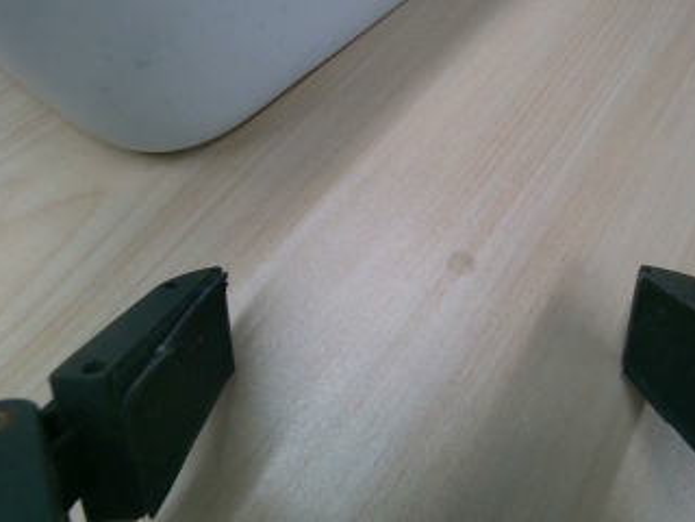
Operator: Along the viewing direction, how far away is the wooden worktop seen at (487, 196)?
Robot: 12.0cm
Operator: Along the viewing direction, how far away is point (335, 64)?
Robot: 14.5cm
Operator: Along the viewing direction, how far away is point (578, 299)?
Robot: 10.6cm
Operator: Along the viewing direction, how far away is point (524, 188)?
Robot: 12.1cm
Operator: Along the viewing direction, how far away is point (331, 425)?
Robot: 9.6cm
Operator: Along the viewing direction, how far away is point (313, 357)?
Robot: 10.3cm
